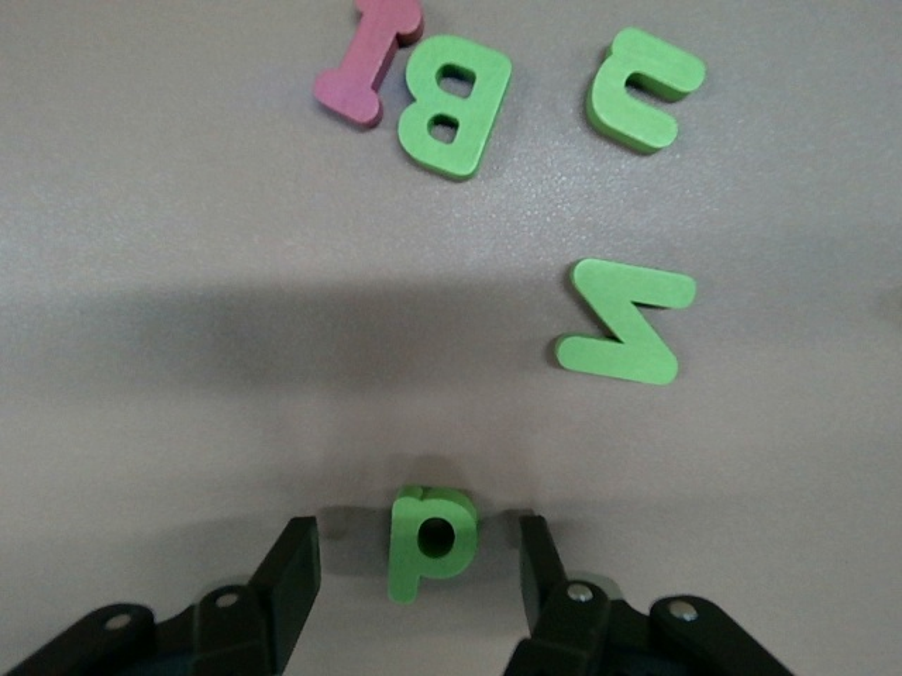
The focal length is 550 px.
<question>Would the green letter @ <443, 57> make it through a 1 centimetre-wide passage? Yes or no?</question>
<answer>No.</answer>
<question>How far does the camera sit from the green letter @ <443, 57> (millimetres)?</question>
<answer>132</answer>
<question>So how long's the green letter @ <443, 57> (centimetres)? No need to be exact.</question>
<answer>3</answer>
